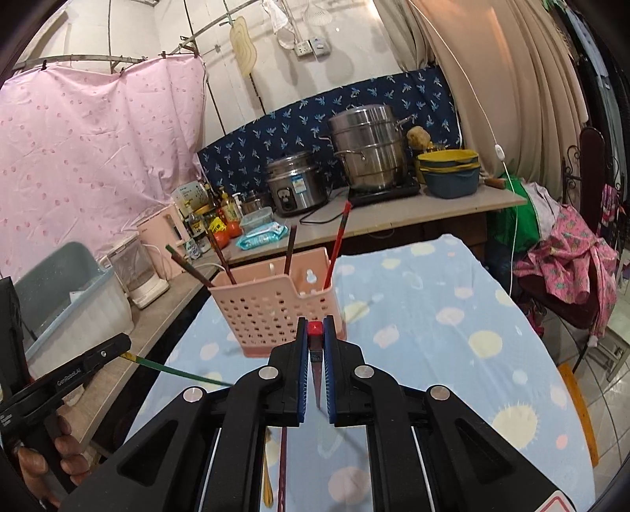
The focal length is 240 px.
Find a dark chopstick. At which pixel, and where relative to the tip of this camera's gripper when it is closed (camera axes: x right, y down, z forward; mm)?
(282, 464), offset (-42, 202, 88)

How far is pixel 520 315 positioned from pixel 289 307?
0.37 meters

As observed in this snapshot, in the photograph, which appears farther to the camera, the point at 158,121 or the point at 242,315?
the point at 158,121

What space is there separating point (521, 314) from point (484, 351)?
0.372 feet

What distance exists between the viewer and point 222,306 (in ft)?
1.18

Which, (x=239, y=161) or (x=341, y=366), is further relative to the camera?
(x=239, y=161)

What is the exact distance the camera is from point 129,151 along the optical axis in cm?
77.7

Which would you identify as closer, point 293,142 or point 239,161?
point 293,142

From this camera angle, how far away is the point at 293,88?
1.09 meters

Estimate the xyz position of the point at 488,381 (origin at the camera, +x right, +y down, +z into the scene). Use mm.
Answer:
(217, 148, 225)

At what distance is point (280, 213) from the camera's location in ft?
3.52

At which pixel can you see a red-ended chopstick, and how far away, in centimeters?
(315, 342), 11.1 centimeters

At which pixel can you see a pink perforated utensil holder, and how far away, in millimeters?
(272, 307), 347 millimeters

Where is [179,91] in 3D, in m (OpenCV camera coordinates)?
(-0.779, -0.983, 0.962)

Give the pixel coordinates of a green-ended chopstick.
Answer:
(177, 372)

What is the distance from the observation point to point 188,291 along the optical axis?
64.0 centimetres

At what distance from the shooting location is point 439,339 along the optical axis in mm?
317

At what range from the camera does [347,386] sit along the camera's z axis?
0.238ft

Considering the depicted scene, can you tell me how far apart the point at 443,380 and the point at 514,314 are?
0.583 ft

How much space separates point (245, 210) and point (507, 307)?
1.21 metres

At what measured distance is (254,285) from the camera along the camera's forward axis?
33.0 centimetres
